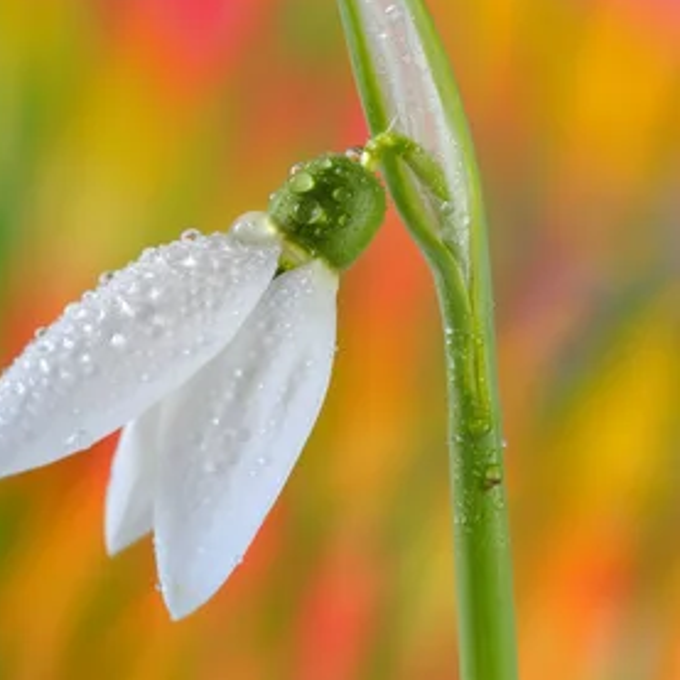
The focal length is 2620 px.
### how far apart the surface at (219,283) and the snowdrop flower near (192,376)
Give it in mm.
approx. 6mm

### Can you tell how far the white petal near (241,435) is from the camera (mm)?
approx. 138mm

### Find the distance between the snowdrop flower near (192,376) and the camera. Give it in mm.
approx. 141mm

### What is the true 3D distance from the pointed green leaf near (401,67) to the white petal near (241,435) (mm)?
approx. 22mm

